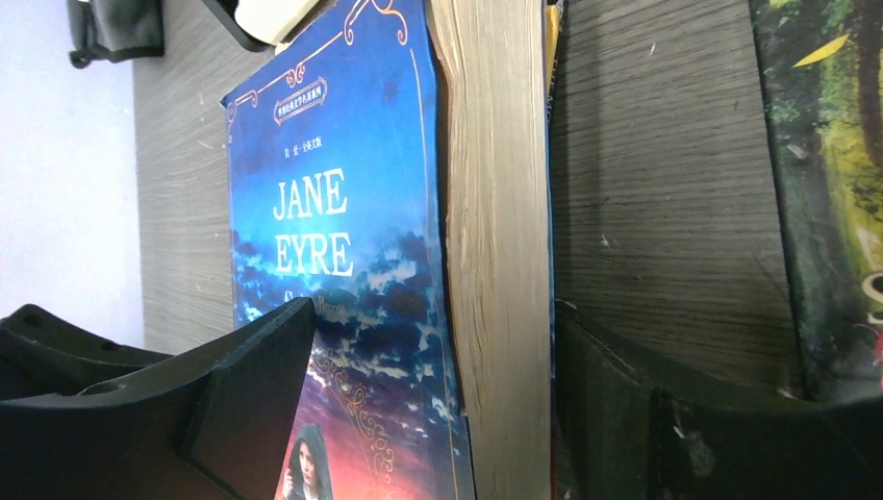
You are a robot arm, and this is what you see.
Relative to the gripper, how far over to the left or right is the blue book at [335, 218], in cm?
left by 2.9 centimeters
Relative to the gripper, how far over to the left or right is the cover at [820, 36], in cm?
right by 7.9 centimeters
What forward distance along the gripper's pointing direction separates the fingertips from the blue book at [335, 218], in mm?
20 millimeters
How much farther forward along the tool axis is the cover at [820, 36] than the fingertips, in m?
0.008 meters
